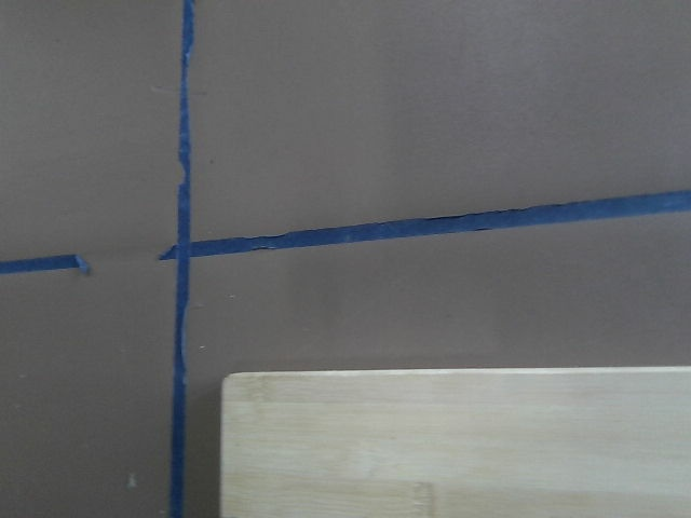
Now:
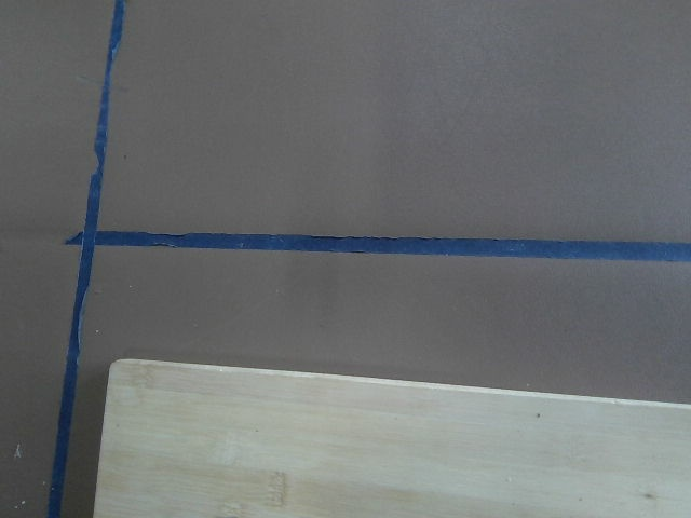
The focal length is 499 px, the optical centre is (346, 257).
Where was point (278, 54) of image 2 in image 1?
[362, 31]
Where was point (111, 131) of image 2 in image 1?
[194, 137]
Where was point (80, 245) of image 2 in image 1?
[175, 259]
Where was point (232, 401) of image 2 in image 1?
[361, 408]
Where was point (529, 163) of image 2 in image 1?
[673, 105]
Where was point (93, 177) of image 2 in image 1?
[180, 187]
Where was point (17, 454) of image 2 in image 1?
[131, 484]
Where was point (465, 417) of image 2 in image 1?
[643, 402]
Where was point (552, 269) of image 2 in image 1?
out of view
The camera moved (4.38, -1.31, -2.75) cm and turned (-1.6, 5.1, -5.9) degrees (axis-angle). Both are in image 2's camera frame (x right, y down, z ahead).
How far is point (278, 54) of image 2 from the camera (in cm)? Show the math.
Same point in image 1: (362, 31)
Lens distortion: small
With the camera's turn undone = (362, 31) rotated by (1.6, -5.1, 5.9) degrees = (342, 15)
Shift in x = 342 − 278 = 64 px
Pixels from centre = 342 − 346 = -4 px
Depth = (focal length × move right − pixels from centre × move ahead) / shift = (499 × 4.38 − (-4) × (-2.75)) / 64 = (2185.62 − 11) / 64 = 2174.62 / 64 = 34.0 cm
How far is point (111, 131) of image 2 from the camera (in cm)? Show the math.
Same point in image 1: (194, 137)
Lens distortion: small
With the camera's turn undone = (194, 137) rotated by (1.6, -5.1, 5.9) degrees = (157, 100)
Shift in x = 157 − 111 = 46 px
Pixels from centre = 157 − 346 = -189 px
Depth = (focal length × move right − pixels from centre × move ahead) / shift = (499 × 4.38 − (-189) × (-2.75)) / 46 = (2185.62 − 519.75) / 46 = 1665.87 / 46 = 36.2 cm
